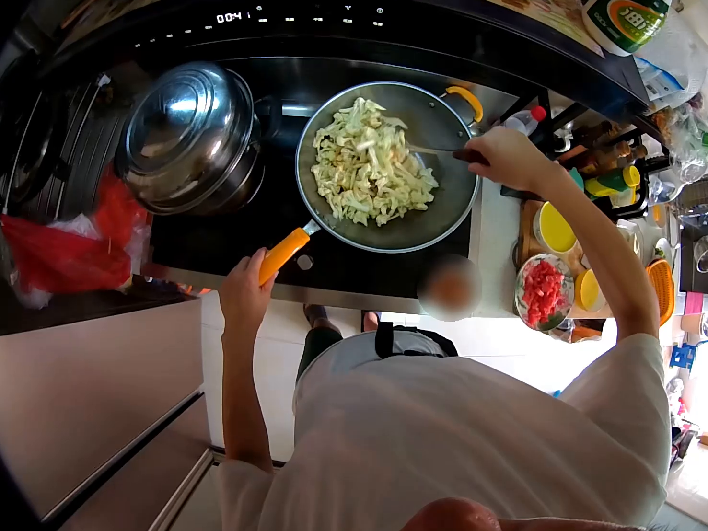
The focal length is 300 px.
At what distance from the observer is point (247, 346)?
16.35 inches

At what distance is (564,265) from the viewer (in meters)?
0.649

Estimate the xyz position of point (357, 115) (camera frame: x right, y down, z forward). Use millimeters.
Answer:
(-3, -297, 534)

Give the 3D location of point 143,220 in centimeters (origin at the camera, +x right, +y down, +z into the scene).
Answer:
(-60.4, -11.7, 67.1)

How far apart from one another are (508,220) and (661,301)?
81.5 cm

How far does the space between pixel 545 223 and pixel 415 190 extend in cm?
34.0

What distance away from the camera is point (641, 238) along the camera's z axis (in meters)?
0.641

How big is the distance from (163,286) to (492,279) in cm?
139.6

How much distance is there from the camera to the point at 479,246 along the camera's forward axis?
694 millimetres

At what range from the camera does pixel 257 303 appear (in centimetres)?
42.9

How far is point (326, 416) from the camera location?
0.359 metres

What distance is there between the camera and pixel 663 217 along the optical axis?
0.685m

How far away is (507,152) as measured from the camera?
29.8 centimetres

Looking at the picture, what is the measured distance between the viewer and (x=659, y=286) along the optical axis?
0.670 meters

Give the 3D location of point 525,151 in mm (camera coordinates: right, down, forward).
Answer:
(199, -136, 287)

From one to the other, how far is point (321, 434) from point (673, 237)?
4.735 ft

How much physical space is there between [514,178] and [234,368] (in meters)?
0.461
